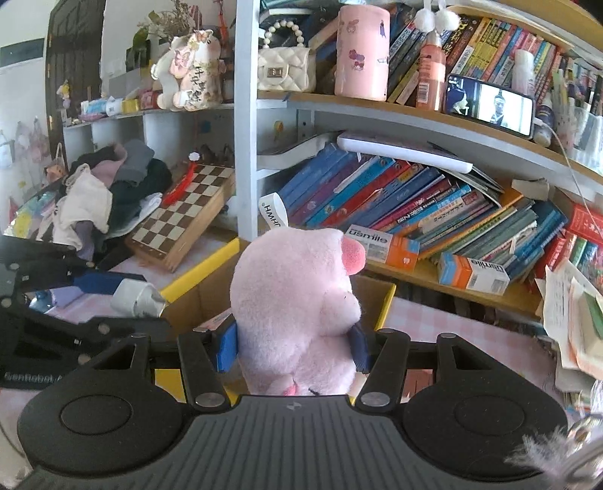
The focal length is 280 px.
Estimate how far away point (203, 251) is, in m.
0.598
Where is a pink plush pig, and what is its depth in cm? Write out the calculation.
Location: (298, 302)
Edges: (230, 309), (361, 314)
Apparent size = √((361 − 230)² + (314 − 309)²) = 131 px
Physical size ≈ 5.7 cm
Depth = focal length × physical size / apparent size = 280 × 5.7 / 131 = 12.2 cm
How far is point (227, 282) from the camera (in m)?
0.417
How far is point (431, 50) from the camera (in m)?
0.314
